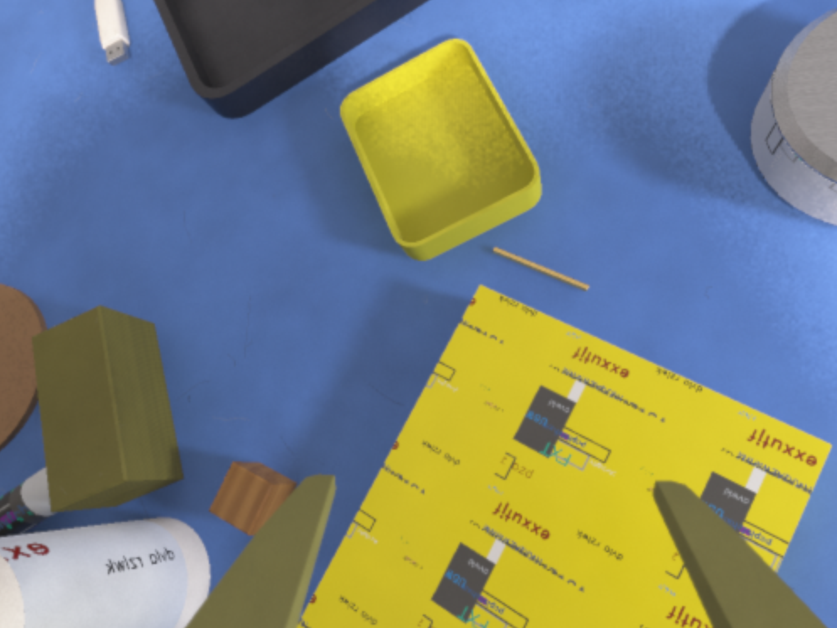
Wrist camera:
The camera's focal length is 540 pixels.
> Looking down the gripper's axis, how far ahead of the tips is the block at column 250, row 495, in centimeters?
7.8 cm or so.
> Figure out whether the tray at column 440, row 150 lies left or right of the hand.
It's left for the tray at column 440, row 150.
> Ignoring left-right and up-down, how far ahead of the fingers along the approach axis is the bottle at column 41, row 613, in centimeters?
That'd be 1.7 cm.
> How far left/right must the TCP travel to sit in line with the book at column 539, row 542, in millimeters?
Roughly 22 mm to the right for the book at column 539, row 542.
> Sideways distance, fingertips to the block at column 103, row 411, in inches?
Approximately 6.3 in to the left.
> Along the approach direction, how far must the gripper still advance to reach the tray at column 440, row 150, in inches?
It's 7.1 in.
